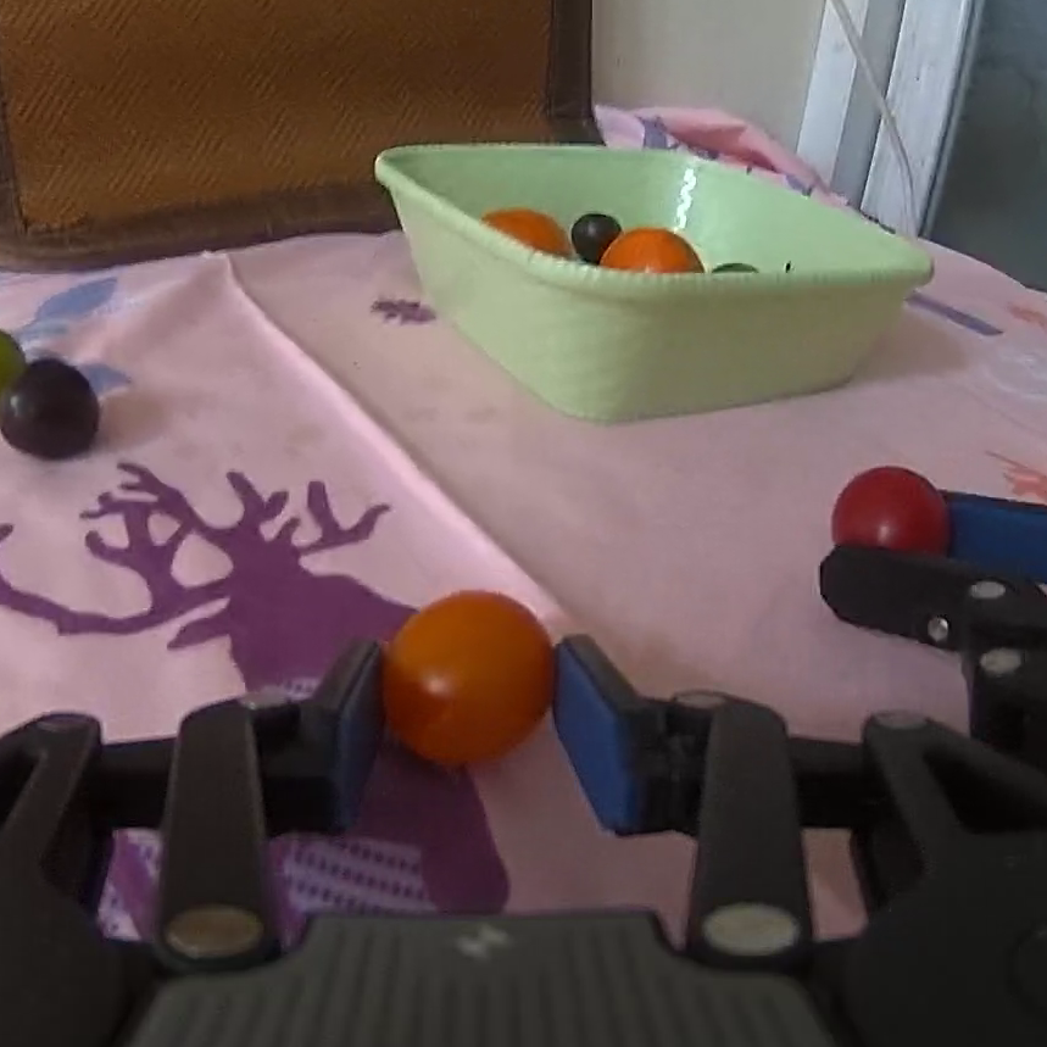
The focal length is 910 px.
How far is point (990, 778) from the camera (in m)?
0.079
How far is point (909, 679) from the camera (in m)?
0.194
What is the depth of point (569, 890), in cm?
14.1
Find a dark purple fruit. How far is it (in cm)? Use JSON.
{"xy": [46, 407], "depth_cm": 22.3}
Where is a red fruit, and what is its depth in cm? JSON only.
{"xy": [887, 510], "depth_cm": 19.0}
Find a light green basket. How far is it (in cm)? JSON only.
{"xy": [653, 340], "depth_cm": 25.7}
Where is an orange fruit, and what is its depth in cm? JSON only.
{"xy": [466, 678], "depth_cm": 14.1}
